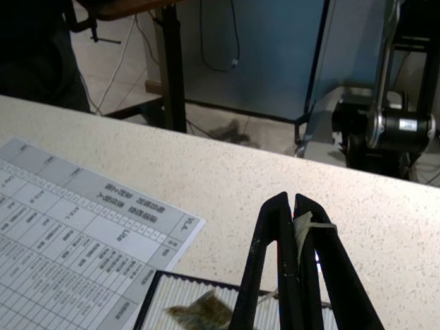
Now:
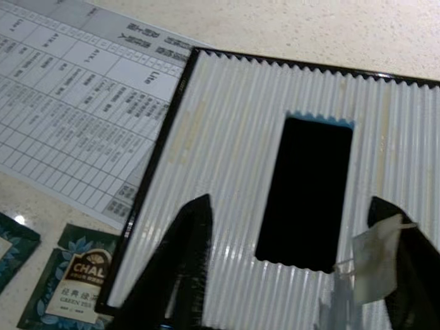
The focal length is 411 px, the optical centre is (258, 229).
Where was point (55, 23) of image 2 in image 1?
[42, 180]
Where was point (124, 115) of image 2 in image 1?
[96, 270]
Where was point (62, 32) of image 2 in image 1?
[48, 189]
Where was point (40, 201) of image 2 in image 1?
out of view
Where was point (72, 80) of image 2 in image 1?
[53, 235]
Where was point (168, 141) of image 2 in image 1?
out of view
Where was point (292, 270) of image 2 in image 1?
out of view
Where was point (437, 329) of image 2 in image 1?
on the gripper
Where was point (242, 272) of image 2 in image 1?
out of view
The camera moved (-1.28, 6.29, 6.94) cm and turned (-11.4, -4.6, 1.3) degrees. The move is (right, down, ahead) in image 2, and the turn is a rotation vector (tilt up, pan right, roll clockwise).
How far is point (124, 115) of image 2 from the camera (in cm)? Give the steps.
Same point in image 1: (96, 270)
Lens distortion: small
Corrected for the turn = (96, 270) rotated by (11.4, 4.6, -1.3) degrees = (133, 191)
Parallax in y = 191 − 115 = 76 px
Pixels from centre = 191 − 229 = -38 px
Depth = (focal length × move down − pixels from centre × move ahead) ÷ parallax = (411 × 6.29 − (-38) × 6.94) ÷ 76 = (2585.19 − (-263.72)) ÷ 76 = 2848.91 ÷ 76 = 37.5 cm
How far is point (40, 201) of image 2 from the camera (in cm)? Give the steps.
Same point in image 1: out of view, so can't triangulate
Estimated depth ≈ 32.9 cm
